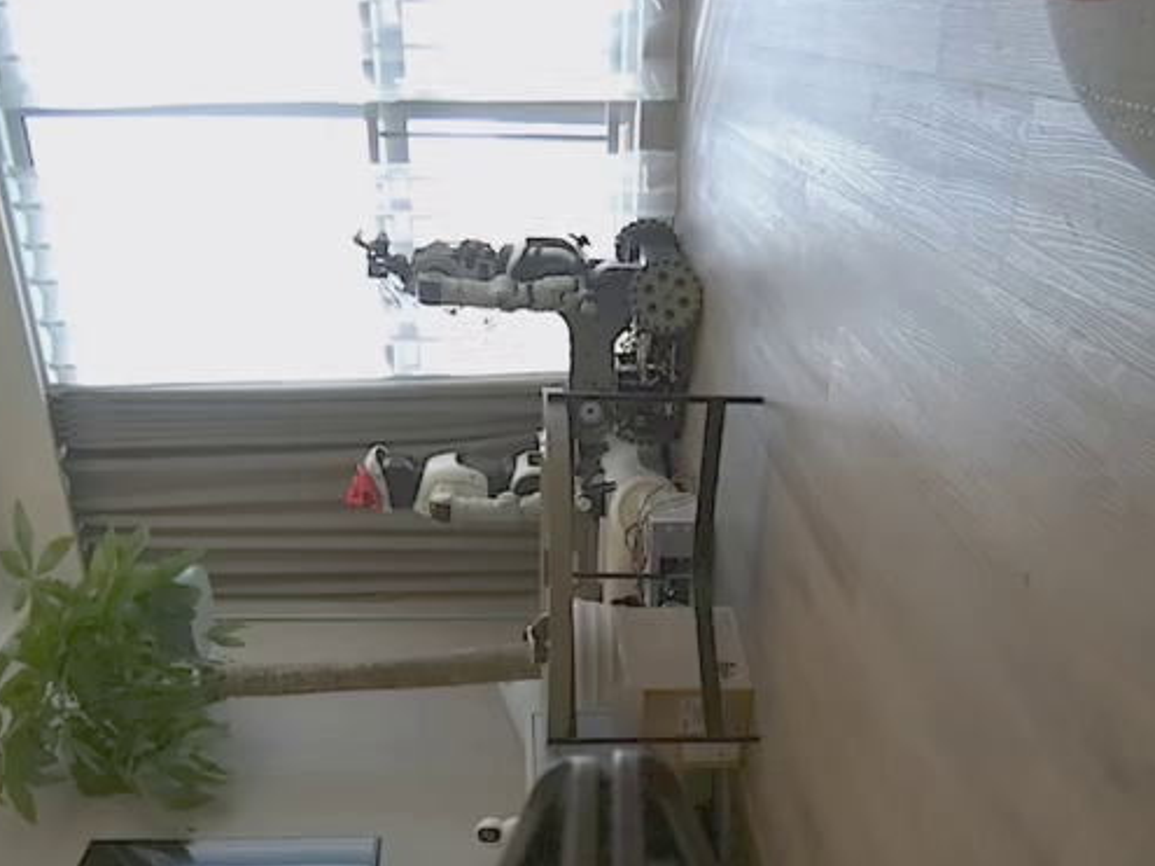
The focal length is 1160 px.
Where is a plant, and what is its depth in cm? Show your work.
Position in the image: (99, 680)
Opposite edges: (94, 795), (116, 530)
Size in the image = √((116 − 94)² + (795 − 530)²) = 266 px
Actual size ≈ 87.5 cm
Depth = focal length × actual size ÷ size in the image = 1160 × 87.5 ÷ 266 = 381.6 cm
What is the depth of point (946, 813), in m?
1.40
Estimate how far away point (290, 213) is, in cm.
387.2
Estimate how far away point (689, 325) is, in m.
3.21
